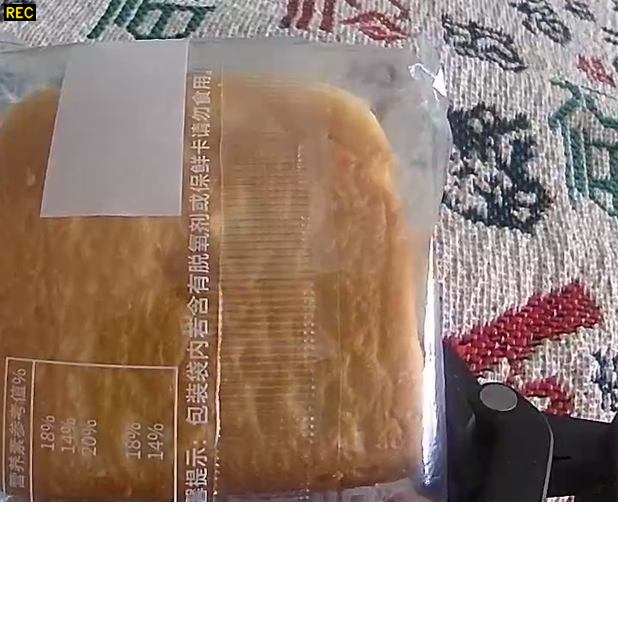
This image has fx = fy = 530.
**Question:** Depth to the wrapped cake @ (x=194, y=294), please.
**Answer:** 7.5 cm.

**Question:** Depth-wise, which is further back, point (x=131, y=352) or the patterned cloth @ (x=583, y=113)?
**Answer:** The patterned cloth @ (x=583, y=113).

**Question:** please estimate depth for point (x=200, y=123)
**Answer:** 8.3 cm.

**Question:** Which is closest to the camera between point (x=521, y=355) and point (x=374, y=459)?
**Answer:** Point (x=374, y=459).

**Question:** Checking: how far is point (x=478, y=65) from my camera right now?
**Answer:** 17.9 cm.

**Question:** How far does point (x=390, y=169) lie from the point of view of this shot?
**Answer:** 8.8 cm.

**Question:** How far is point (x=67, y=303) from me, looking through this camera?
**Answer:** 7.1 cm.

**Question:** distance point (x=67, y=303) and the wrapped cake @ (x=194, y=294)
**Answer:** 1.9 cm.

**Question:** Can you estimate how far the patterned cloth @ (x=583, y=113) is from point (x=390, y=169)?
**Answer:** 12.8 cm.

